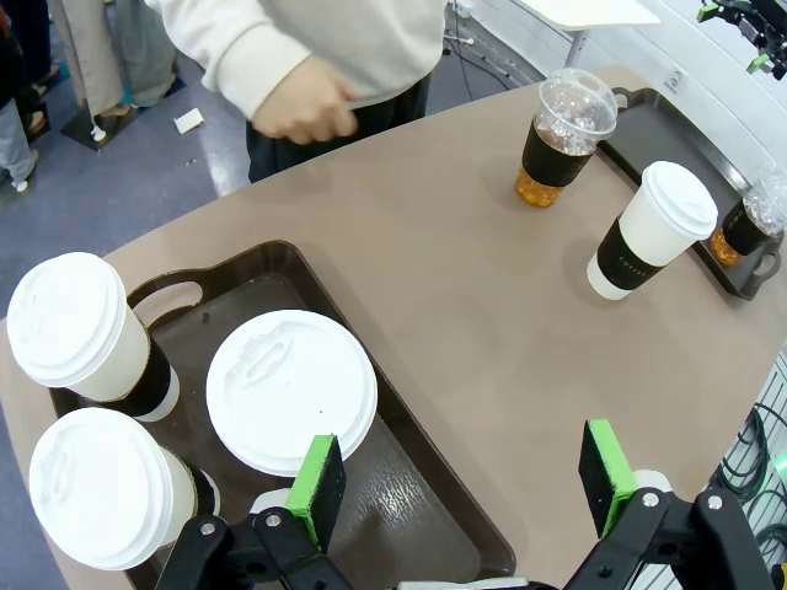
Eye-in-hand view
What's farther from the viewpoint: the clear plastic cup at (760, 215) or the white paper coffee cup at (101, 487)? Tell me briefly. The clear plastic cup is further away.
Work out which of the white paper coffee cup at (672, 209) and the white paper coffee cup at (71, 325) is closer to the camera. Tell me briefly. The white paper coffee cup at (71, 325).
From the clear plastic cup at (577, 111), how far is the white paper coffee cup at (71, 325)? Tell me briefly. About 458 mm.
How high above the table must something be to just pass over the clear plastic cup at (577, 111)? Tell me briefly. Its top is 176 mm up.
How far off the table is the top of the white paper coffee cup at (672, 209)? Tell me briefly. Its top is 169 mm up.
